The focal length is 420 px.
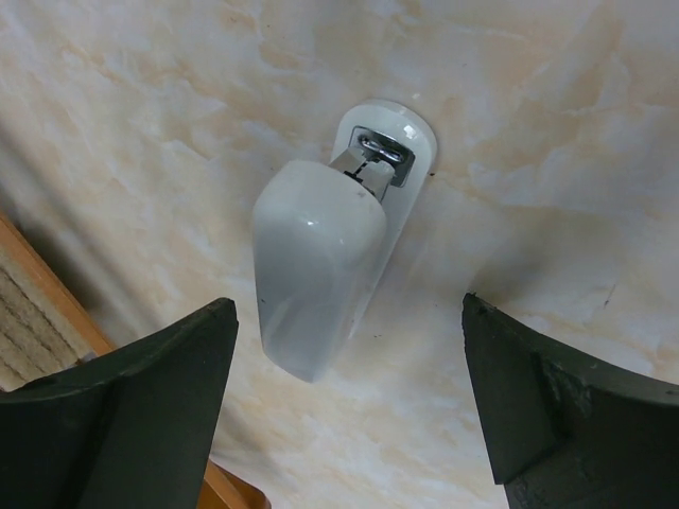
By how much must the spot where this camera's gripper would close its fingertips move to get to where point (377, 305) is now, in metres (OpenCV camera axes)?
(0.013, 0.002, 0.025)

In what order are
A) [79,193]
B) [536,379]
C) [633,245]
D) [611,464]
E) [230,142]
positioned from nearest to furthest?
[611,464], [536,379], [633,245], [230,142], [79,193]

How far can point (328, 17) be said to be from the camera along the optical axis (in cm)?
11.5

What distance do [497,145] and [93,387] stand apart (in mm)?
109

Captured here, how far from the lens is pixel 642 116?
0.095 m

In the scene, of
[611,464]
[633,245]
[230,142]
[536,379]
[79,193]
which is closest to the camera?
[611,464]

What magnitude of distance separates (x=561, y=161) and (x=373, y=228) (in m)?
0.057

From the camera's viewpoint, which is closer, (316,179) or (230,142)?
(316,179)

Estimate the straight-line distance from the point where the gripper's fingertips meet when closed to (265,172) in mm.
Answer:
61

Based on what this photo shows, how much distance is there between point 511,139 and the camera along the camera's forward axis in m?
0.111

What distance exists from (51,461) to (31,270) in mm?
210

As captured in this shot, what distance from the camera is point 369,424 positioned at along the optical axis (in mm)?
235

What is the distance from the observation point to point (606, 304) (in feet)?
0.415

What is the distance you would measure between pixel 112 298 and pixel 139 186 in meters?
0.135

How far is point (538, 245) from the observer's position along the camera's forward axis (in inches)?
4.93

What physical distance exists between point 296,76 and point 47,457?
114 millimetres

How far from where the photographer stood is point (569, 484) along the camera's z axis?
0.076m

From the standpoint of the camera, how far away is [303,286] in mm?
102

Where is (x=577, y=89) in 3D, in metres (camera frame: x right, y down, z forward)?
(0.055, -0.039, 0.098)

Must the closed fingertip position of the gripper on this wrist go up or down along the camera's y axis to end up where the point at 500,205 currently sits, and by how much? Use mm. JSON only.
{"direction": "up", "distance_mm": 34}

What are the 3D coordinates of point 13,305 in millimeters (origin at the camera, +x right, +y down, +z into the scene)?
(-207, 32, 256)

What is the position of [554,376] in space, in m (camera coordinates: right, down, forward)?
(0.041, 0.024, 0.080)

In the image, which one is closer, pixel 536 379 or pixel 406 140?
pixel 536 379

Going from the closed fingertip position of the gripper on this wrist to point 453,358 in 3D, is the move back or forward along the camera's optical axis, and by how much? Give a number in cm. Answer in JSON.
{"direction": "forward", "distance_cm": 2.2}

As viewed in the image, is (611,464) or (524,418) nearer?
(611,464)

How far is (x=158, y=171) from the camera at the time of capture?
0.189 meters
